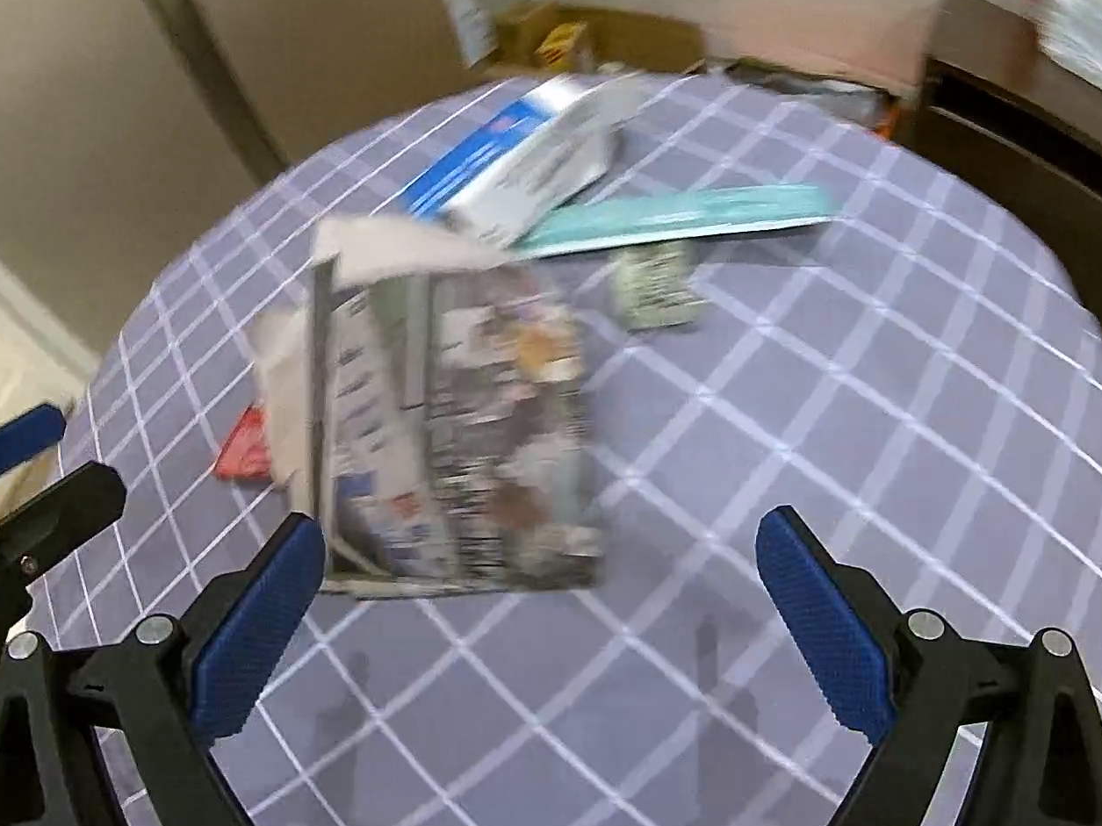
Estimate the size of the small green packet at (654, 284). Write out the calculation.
Physical size ≈ 3.0 cm
Opposite edges: (613, 291), (689, 280)
Apparent size = √((689 - 613)² + (291 - 280)²) = 77 px
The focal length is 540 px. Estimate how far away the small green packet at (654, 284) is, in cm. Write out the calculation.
Depth = focal length × physical size / apparent size = 540 × 3.0 / 77 = 21.0 cm
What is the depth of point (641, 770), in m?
0.12
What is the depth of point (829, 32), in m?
0.78
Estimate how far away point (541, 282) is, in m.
0.18
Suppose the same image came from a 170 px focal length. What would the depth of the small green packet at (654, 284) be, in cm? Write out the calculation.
Depth = focal length × physical size / apparent size = 170 × 3.0 / 77 = 6.6 cm
